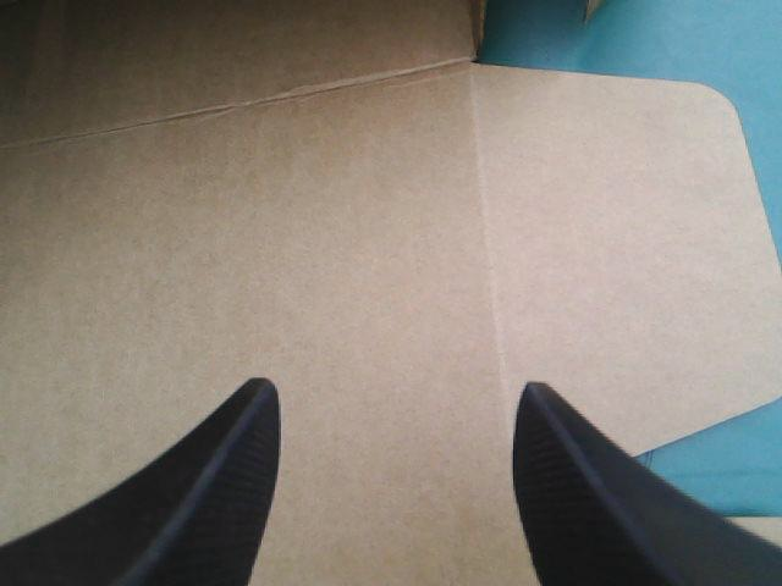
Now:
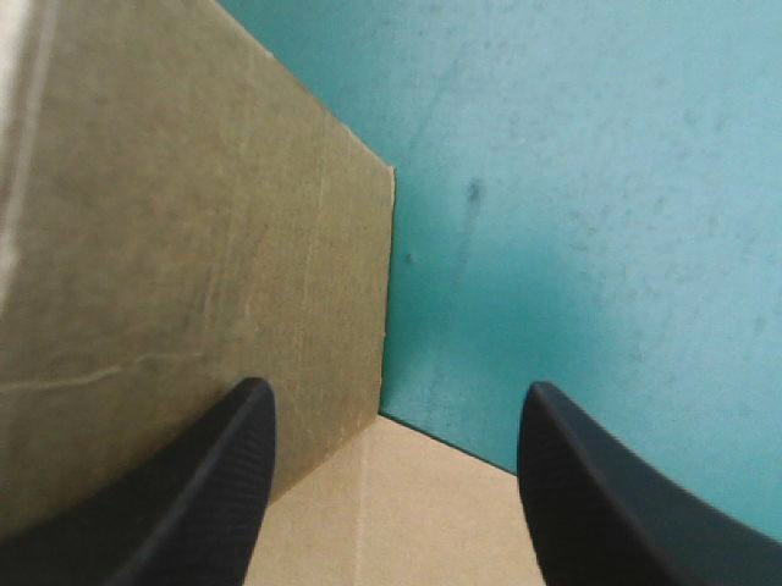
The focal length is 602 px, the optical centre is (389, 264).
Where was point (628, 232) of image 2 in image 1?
out of view
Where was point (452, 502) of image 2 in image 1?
[565, 115]
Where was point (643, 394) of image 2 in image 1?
out of view
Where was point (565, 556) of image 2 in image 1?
on the gripper
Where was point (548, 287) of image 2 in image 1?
out of view
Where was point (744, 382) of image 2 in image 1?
out of view
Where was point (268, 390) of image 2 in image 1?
on the gripper
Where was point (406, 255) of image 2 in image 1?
out of view
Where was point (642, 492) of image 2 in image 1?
on the gripper
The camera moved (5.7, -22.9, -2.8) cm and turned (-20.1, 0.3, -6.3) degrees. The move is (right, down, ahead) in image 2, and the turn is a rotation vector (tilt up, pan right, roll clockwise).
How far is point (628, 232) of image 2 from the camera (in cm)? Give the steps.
In image 1: out of view, so can't triangulate
Depth by eye ≈ 22.6 cm
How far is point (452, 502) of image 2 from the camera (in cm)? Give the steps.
In image 1: (565, 115)
Lens distortion: small
Corrected for the turn = (565, 115) rotated by (20.1, -0.3, 6.3) degrees = (621, -116)
Parallax in y = -116 - 502 = -618 px
Pixels from centre = -116 - 264 = -380 px
Depth = (focal length · move down - pixels from centre · move ahead) / parallax = (602 · (-22.9) - (-380) · (-2.8)) / (-618) = (-13785.8 - 1064) / (-618) = -14849.8 / (-618) = 24.0 cm
